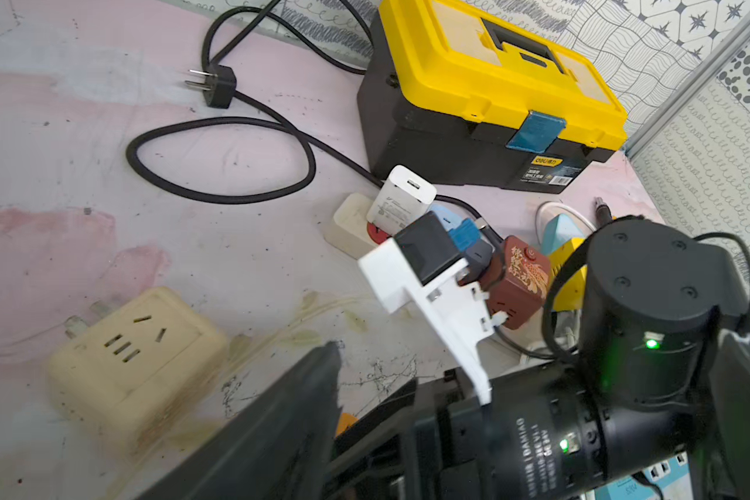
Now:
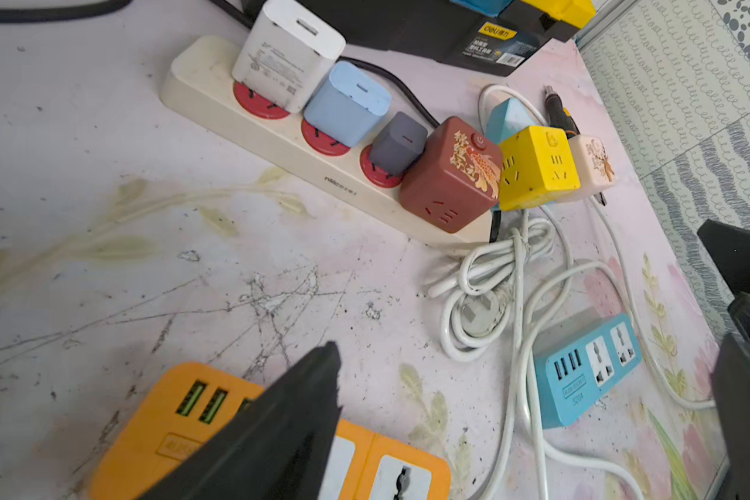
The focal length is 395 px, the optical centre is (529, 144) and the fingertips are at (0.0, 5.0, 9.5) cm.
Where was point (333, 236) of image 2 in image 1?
[426, 333]
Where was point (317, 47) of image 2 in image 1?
[419, 197]
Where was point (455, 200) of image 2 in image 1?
[514, 301]
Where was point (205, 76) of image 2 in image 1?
[351, 220]
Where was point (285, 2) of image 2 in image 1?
[401, 170]
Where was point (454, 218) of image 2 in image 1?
[514, 316]
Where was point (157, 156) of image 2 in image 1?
[322, 276]
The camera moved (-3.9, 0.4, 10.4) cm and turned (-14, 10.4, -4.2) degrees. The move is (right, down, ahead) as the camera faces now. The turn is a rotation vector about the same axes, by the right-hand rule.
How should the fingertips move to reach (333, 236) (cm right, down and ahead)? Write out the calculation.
Match in image 1: (426, 333)
Lens distortion: small, but non-square pixels can throw off triangulation
Depth by eye ~ 28.6 cm
Right of the camera ~ -14.2 cm
Down from the camera ~ 6.3 cm
Offset = (right, down, depth) - fingertips = (-14.2, 6.3, 28.6) - (0.0, 5.0, 9.5) = (-14.2, 1.3, 19.1) cm
Is that point where the fingertips would close? no
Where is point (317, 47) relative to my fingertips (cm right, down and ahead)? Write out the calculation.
Match in image 1: (419, 197)
Lens distortion: small, but non-square pixels can throw off triangulation
Depth by eye ~ 24.2 cm
Right of the camera ~ -13.0 cm
Down from the camera ~ -5.6 cm
Offset = (right, down, depth) - fingertips = (-13.0, -5.6, 24.2) - (0.0, 5.0, 9.5) = (-13.0, -10.6, 14.7) cm
Is that point where the fingertips would close? no
